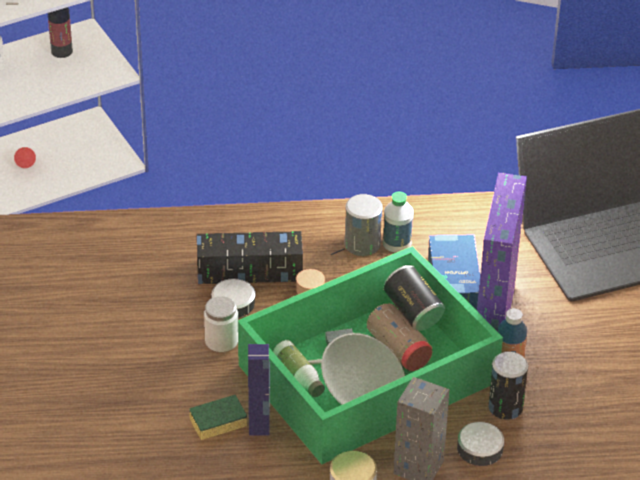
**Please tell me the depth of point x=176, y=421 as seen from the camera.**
3.77 m

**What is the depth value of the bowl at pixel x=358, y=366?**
3.84 m

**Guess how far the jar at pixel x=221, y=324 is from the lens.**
3.85 m

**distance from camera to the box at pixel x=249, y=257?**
4.01 m

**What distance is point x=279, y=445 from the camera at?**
3.73 m

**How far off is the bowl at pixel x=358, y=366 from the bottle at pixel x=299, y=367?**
0.11 m

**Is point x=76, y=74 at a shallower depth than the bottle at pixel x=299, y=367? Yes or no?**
No

